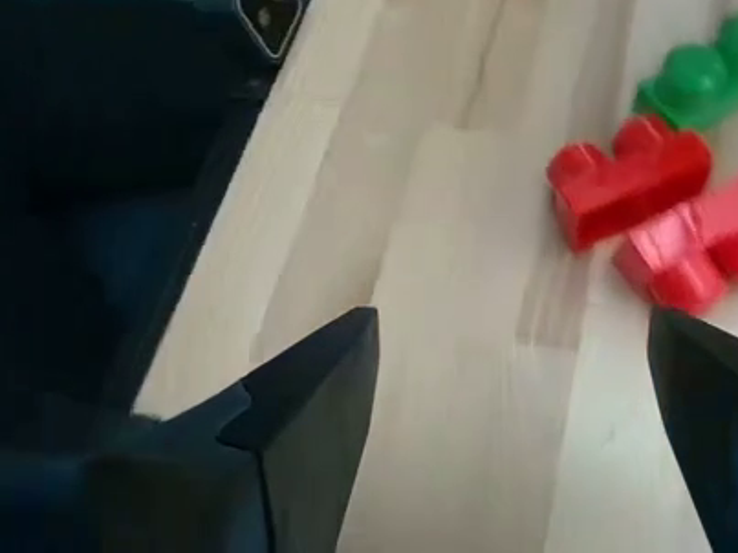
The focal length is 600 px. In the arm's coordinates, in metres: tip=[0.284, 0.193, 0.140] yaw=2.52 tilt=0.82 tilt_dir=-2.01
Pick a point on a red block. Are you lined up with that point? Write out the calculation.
Red block: at (716, 242)
Spot straight below the gripper: (551, 428)
Offset right in the picture ≈ 0.069 m
Offset up in the picture ≈ 0.064 m
Picture right, in the arm's axes = (cos(yaw), sin(yaw)) = (cos(2.52), sin(2.52)) = (-0.813, 0.582)
Picture up, in the arm's axes = (-sin(yaw), cos(yaw)) = (-0.582, -0.813)
Move = offset right * picture right + offset up * picture up = 0.069 * (-0.813, 0.582) + 0.064 * (-0.582, -0.813) = (-0.093, -0.012) m
New position = tip + move = (0.284, 0.193) + (-0.093, -0.012) = (0.191, 0.181) m
Distance to move = sqrt((-0.093)^2 + (-0.012)^2) = 0.094 m
Lined up (within 0.02 m)? 0.094 >= 0.02, so no
